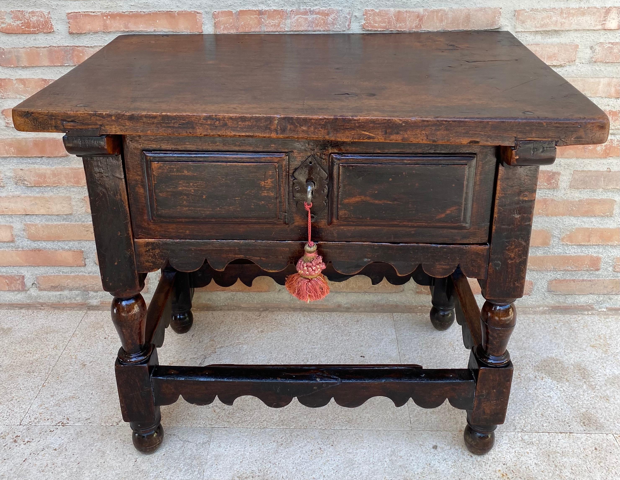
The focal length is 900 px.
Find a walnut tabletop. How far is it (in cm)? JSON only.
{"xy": [325, 179], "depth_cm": 119.3}
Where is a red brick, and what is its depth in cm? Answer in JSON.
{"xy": [433, 19], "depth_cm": 152.1}
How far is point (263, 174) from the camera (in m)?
1.195
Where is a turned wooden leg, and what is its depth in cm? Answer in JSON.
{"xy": [136, 372], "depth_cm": 133.3}
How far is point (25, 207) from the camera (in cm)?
168.7
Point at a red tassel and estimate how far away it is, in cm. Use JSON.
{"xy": [308, 272], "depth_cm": 122.6}
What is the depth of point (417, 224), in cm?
121.8
